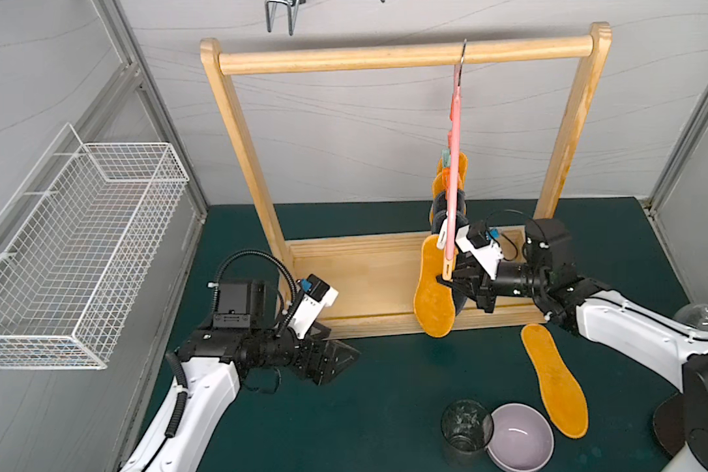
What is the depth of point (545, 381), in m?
0.93
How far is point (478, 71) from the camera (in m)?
0.99
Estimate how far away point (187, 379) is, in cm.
53.0
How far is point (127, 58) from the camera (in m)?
0.92
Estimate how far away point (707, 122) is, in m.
1.06
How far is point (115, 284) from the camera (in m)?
0.63
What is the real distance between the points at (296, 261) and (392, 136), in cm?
36.8
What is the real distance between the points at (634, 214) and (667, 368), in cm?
80.1
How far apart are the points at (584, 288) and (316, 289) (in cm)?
39.1
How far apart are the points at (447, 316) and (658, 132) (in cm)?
69.8
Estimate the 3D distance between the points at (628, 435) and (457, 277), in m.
0.44
